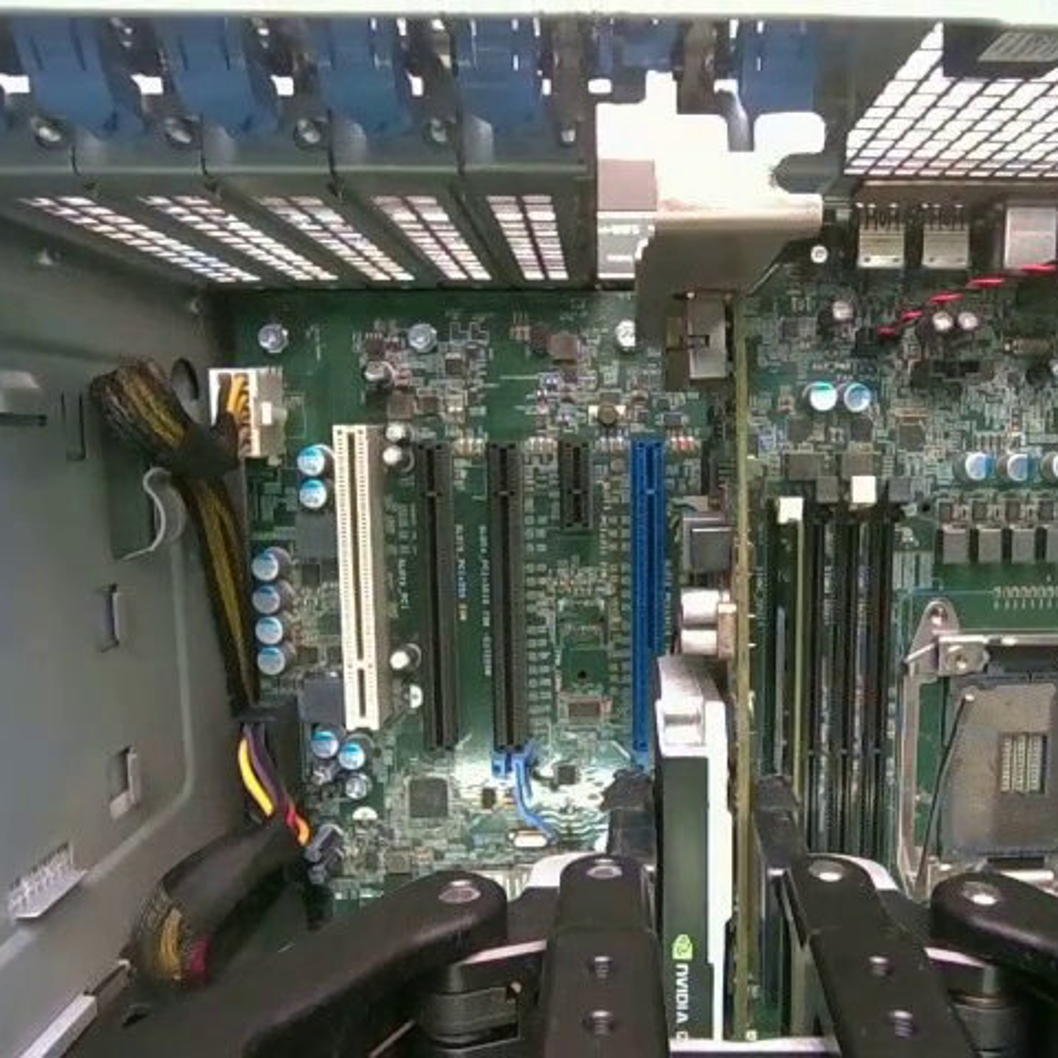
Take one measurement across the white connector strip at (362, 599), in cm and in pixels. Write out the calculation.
Real size ~ 8.4 cm
Edges: (356, 425), (368, 727)
Size in the image = sqrt((368 - 356)**2 + (727 - 425)**2) = 302 px
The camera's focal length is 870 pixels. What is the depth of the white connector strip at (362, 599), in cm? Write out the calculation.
Depth = focal length * real size / size in the image = 870 * 8.4 / 302 = 24.2 cm
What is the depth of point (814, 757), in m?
0.26
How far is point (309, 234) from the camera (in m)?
0.18
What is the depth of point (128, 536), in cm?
20.0
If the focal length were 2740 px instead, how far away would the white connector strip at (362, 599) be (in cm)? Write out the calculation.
Depth = focal length * real size / size in the image = 2740 * 8.4 / 302 = 76.2 cm
